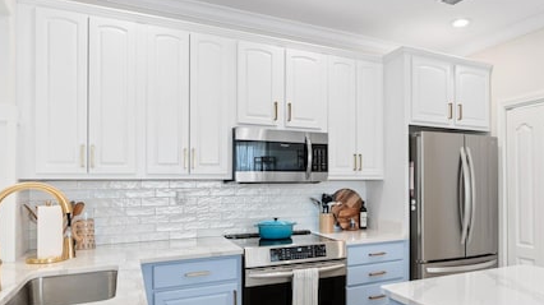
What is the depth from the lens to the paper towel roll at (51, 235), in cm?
204.5
